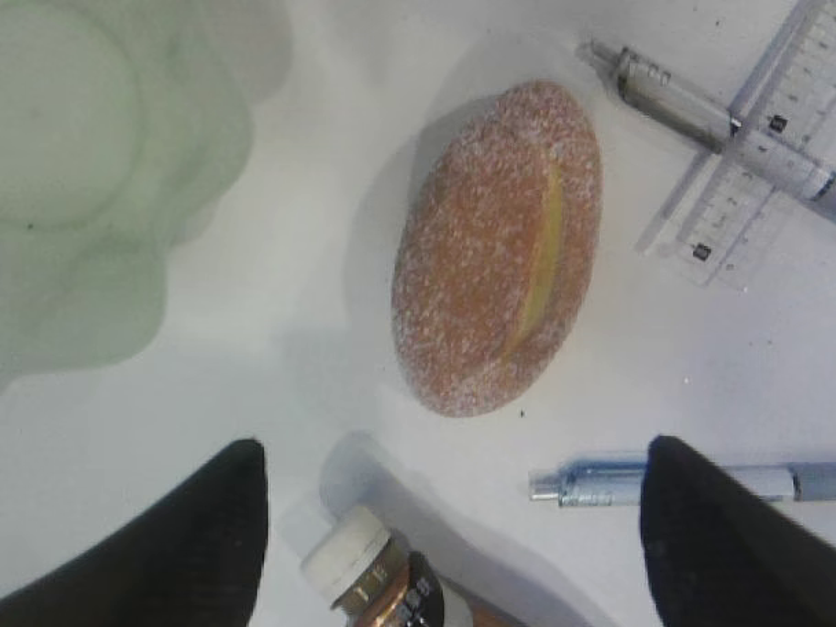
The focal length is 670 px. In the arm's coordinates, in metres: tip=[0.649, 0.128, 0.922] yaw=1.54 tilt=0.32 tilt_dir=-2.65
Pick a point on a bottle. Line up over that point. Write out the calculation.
Bottle: at (404, 611)
Where the gripper would land: (499, 379)
Error right in the picture ≈ -0.031 m
Error up in the picture ≈ -0.082 m
Picture right, in the arm's axes = (cos(yaw), sin(yaw)) = (cos(1.54), sin(1.54)) = (0.031, 1.000)
Picture up, in the arm's axes = (-sin(yaw), cos(yaw)) = (-1.000, 0.031)
Move = error right × picture right + error up × picture up = -0.031 × (0.031, 1.000) + (-0.082) × (-1.000, 0.031) = (0.081, -0.034) m
New position = tip + move = (0.649, 0.128) + (0.081, -0.034) = (0.730, 0.094) m
Distance to move = √(0.081² + (-0.034)²) = 0.088 m
Lined up to begin with (within 0.02 m)? 0.088 ≥ 0.02, so no
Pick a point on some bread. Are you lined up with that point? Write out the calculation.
Bread: at (492, 267)
Where the gripper would land: (499, 379)
Error right in the picture ≈ -0.001 m
Error up in the picture ≈ 0.037 m
Picture right, in the arm's axes = (cos(yaw), sin(yaw)) = (cos(1.54), sin(1.54)) = (0.031, 1.000)
Picture up, in the arm's axes = (-sin(yaw), cos(yaw)) = (-1.000, 0.031)
Move = error right × picture right + error up × picture up = -0.001 × (0.031, 1.000) + 0.037 × (-1.000, 0.031) = (-0.037, 0.000) m
New position = tip + move = (0.649, 0.128) + (-0.037, 0.000) = (0.612, 0.128) m
Distance to move = √((-0.037)² + 0.000²) = 0.037 m
Lined up (within 0.02 m)? 0.037 ≥ 0.02, so no
